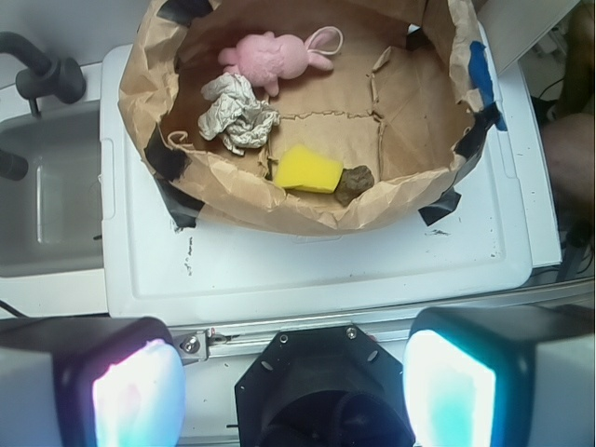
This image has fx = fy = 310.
Input: Could you estimate how far point (223, 356) is from the camera?
Output: 11.7 inches
Input: Would you say the white paper located at (237, 114) or point (487, 68) is farther from the camera?
Output: the white paper located at (237, 114)
Input: Looking at this photo, is the bunny located at (272, 58) farther from the camera than point (211, 203)?
Output: yes
Input: Estimate how far from the lens point (191, 345) is.
Output: 11.3 inches
Input: Is the camera closer to point (237, 180) than to the grey sink located at (47, 187)?
Output: yes
